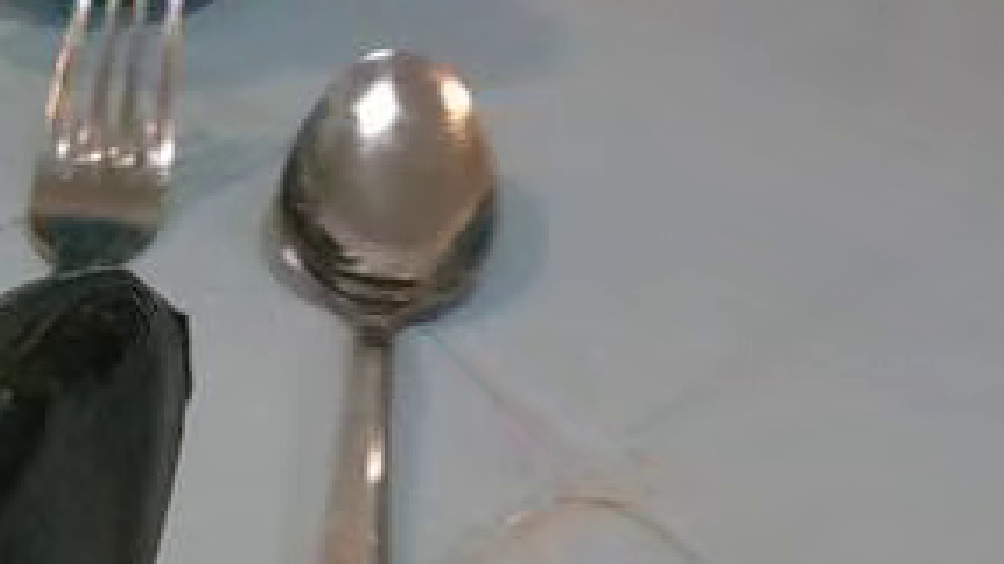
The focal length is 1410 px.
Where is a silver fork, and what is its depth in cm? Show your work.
Position in the image: (110, 113)
Opposite edges: (48, 115), (172, 137)
Apparent size = sqrt((172 - 48)**2 + (137 - 115)**2) = 126 px
Real size ~ 2.5 cm
Distance = focal length * real size / apparent size = 1410 * 2.5 / 126 = 28.0 cm
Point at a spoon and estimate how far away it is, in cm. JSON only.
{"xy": [379, 218], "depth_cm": 24.7}
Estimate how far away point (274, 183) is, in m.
0.283
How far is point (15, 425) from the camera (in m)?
0.074
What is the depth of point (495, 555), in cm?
20.1
